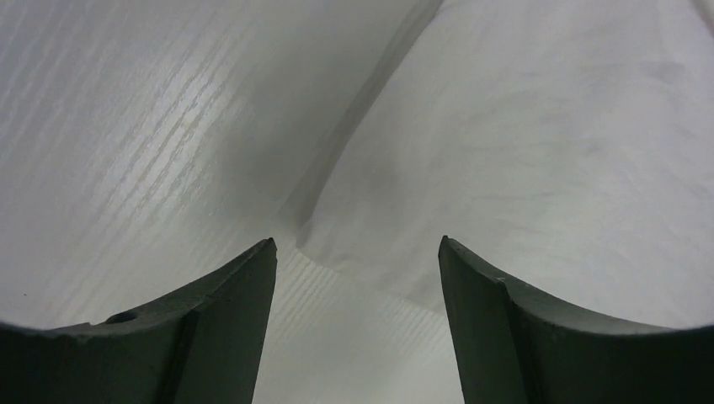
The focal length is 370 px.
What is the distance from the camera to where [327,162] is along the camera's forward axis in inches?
6.53

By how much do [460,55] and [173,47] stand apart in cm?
12.0

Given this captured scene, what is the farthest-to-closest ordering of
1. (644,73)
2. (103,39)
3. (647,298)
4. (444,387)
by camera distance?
1. (647,298)
2. (444,387)
3. (644,73)
4. (103,39)

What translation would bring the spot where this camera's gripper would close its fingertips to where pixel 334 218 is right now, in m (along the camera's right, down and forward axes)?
(-0.012, -0.011, 0.025)

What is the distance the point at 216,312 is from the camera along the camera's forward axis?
8.6cm

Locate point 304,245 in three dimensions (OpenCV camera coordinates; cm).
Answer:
(-2.8, 2.0, 17.5)

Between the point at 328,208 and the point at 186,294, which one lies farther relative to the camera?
the point at 328,208

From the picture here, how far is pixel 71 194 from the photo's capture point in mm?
144

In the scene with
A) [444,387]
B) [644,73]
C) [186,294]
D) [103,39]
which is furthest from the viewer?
[444,387]

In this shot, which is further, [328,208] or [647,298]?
[647,298]

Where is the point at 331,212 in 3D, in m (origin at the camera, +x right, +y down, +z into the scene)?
(-0.015, 0.004, 0.173)

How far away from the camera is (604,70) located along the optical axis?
0.614 feet

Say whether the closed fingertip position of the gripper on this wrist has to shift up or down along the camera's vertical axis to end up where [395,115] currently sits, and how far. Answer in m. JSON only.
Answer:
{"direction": "up", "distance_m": 0.059}

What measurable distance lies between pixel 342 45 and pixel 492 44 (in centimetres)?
7.1

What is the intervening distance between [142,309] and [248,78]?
0.329ft

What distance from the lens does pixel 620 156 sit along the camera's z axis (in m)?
0.21

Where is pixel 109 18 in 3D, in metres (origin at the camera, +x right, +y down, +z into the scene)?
(-0.092, -0.067, 0.131)

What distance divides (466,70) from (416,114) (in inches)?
1.23

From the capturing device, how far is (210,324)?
8.2cm

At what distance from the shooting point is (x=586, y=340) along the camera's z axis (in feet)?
0.17

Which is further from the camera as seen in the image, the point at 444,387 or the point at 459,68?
the point at 444,387

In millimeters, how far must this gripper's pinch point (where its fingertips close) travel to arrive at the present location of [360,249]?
33

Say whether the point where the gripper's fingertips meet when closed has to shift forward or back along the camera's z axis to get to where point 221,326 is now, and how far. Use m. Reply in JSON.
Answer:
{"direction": "back", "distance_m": 0.061}

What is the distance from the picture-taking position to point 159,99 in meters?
0.14

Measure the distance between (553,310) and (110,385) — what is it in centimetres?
8.2

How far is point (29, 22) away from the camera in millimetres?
126

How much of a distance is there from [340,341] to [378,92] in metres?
0.13
